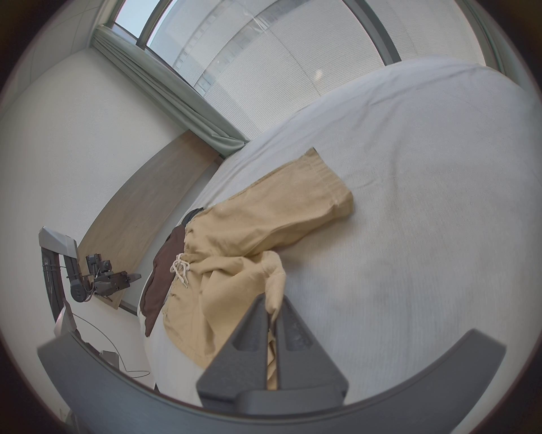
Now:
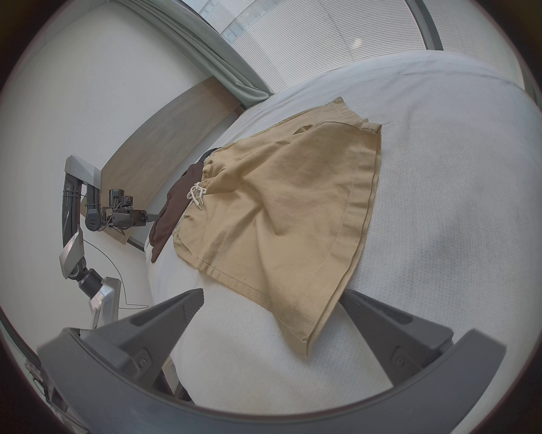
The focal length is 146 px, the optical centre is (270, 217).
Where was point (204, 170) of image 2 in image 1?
[186, 242]
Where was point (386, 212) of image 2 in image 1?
[378, 322]
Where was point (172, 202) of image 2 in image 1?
[158, 271]
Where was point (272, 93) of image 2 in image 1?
[247, 141]
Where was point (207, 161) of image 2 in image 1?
[188, 229]
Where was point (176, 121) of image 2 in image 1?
[157, 179]
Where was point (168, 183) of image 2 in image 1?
[155, 243]
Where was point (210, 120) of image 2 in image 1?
[191, 174]
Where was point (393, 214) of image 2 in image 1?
[386, 323]
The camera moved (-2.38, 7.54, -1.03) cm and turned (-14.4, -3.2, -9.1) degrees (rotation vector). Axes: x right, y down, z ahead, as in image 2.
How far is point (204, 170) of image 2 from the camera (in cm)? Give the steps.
In image 1: (186, 242)
Lens distortion: too large to triangulate
Depth ≈ 41.1 cm
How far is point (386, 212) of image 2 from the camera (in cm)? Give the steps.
In image 1: (378, 322)
Lens distortion: too large to triangulate
Depth ≈ 10.7 cm
